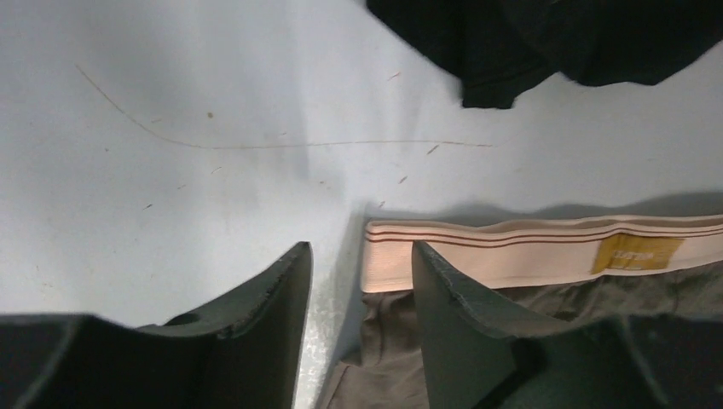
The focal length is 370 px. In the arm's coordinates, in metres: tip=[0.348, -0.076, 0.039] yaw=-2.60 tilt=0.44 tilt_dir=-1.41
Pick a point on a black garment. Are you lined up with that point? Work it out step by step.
Black garment: pixel (500, 42)
Going straight down, the gripper lands at: (349, 216)
Error right in the picture ≈ 0.054 m
Error up in the picture ≈ 0.077 m
Picture right, in the arm's axes = (cos(yaw), sin(yaw)) = (cos(-2.60), sin(-2.60)) = (-0.857, -0.516)
Picture up, in the arm's axes = (-sin(yaw), cos(yaw)) = (0.516, -0.857)
Move = error right × picture right + error up × picture up = 0.054 × (-0.857, -0.516) + 0.077 × (0.516, -0.857) = (-0.007, -0.094) m
Target = tip + move = (0.348, -0.076) + (-0.007, -0.094) = (0.341, -0.170) m
Length of the move = √((-0.007)² + (-0.094)²) = 0.094 m
Lined up (within 0.02 m)? 0.094 ≥ 0.02, so no
